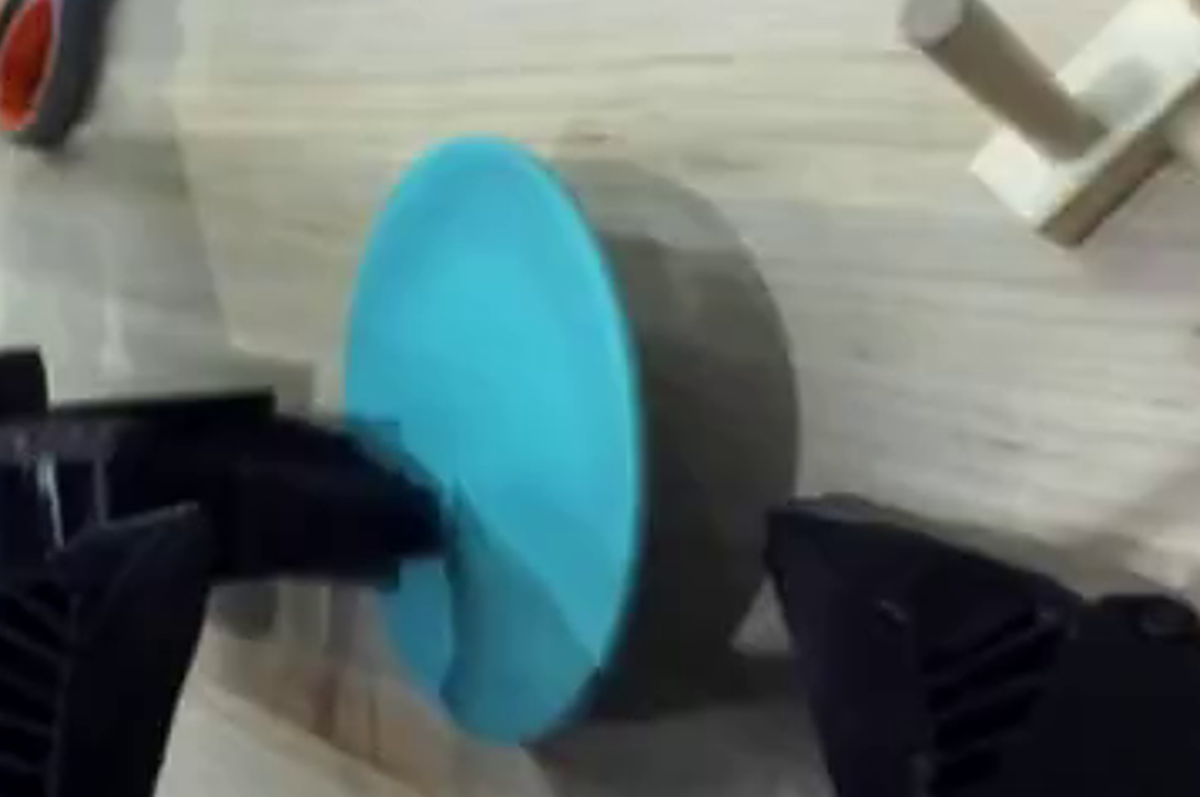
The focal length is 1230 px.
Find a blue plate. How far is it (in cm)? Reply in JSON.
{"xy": [491, 359], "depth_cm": 23.7}
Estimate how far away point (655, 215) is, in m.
0.24
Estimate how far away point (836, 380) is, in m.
0.21
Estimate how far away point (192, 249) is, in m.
0.34
